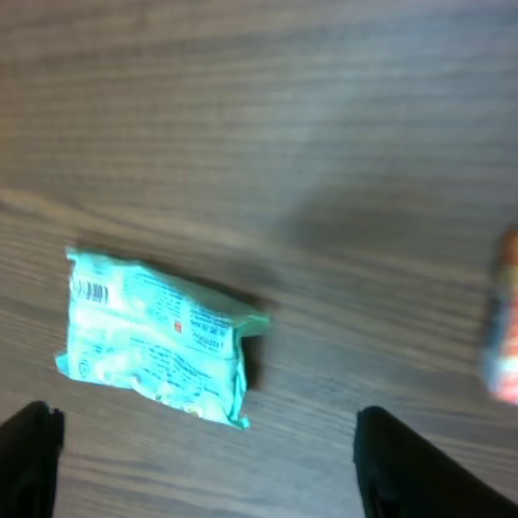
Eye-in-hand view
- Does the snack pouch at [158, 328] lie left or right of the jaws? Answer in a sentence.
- The lateral correction needed for the snack pouch at [158, 328] is to the left.
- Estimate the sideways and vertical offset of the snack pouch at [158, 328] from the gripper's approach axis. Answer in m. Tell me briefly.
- Shift 0.032 m to the left and 0.067 m down.
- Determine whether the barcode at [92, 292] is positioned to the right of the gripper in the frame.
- nope
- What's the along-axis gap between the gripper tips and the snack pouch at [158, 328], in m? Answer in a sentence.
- Ignoring sideways offset, the snack pouch at [158, 328] is ahead of the fingertips along the approach axis by 0.139 m.
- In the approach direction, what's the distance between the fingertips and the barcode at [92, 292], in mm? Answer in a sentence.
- Along the tool axis, the barcode at [92, 292] sits beyond the tool tip by 158 mm.
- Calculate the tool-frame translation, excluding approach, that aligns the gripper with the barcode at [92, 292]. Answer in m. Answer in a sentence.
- It's 0.071 m to the left and 0.056 m down in the gripper's frame.
